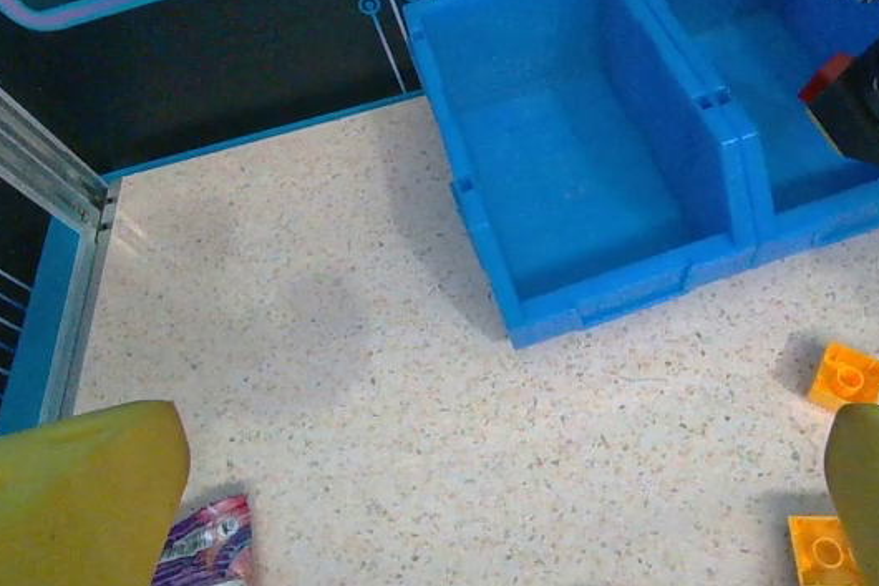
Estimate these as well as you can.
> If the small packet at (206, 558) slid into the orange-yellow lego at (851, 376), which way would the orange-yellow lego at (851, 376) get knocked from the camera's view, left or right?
right
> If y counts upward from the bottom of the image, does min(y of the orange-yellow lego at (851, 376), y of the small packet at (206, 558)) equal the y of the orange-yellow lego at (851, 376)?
no
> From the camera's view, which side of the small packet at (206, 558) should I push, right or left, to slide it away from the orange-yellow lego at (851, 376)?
right
